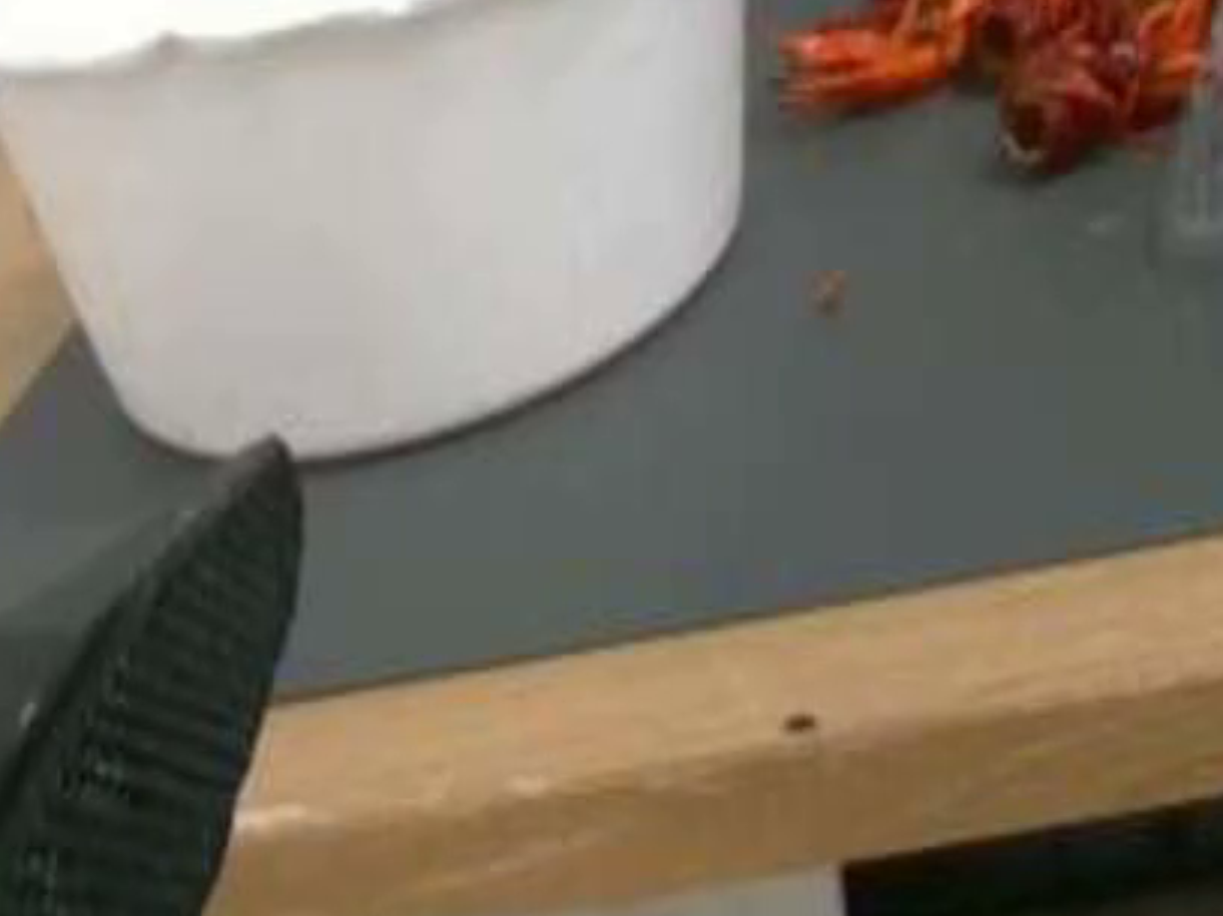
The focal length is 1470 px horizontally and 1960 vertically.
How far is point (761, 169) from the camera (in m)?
0.467
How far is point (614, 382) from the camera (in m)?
0.372
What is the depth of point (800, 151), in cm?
47.0
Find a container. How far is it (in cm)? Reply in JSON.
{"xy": [362, 103], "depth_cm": 32.0}
